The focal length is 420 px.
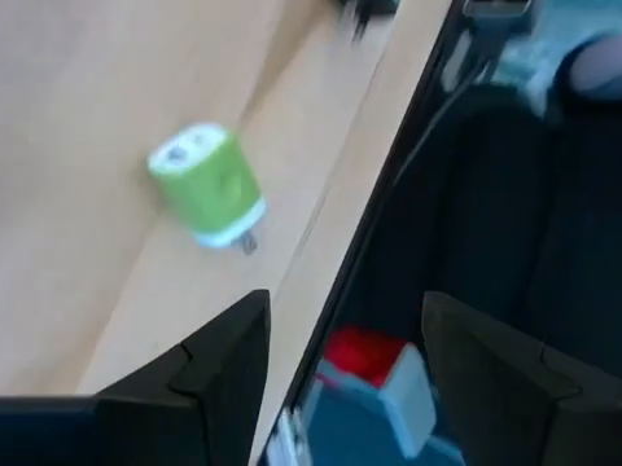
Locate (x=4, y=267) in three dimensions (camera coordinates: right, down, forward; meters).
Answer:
(-0.095, 0.011, 0.127)

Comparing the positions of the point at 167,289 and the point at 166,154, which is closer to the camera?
the point at 166,154

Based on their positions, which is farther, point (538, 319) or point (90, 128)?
point (538, 319)

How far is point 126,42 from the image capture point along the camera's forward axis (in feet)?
0.449

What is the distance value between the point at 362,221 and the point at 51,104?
0.198 meters

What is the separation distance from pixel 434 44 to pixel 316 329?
0.212 metres

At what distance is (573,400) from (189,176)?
122mm

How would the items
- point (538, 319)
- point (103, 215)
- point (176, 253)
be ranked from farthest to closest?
point (538, 319), point (176, 253), point (103, 215)

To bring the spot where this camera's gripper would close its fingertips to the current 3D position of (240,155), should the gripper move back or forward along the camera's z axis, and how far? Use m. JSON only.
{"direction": "forward", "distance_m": 0.045}

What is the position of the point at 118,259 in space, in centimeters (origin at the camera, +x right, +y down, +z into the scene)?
(-7.2, 1.0, 15.6)

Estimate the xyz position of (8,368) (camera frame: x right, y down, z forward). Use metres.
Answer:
(-0.100, 0.045, 0.136)

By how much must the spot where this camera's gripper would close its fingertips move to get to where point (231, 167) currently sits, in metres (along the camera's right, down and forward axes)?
(-0.037, -0.043, 0.040)

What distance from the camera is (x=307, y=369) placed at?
0.275m

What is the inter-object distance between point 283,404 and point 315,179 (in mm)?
146

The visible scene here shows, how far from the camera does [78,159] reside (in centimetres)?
13.5

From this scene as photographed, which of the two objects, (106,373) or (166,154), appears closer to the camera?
(166,154)

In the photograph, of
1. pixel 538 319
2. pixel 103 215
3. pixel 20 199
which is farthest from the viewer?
pixel 538 319

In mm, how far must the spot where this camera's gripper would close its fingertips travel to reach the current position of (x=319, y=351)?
177

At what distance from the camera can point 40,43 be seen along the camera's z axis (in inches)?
4.68

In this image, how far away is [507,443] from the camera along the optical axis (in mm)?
67

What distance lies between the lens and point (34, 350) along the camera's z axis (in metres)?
0.141

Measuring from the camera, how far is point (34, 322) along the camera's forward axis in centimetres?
13.8

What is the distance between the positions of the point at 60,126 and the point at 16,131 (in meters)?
0.012

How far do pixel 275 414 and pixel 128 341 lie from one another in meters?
0.130

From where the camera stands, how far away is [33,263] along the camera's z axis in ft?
0.436

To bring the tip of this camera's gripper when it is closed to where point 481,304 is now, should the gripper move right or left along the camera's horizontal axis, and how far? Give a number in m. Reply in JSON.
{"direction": "right", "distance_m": 0.127}

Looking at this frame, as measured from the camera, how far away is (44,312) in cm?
14.0
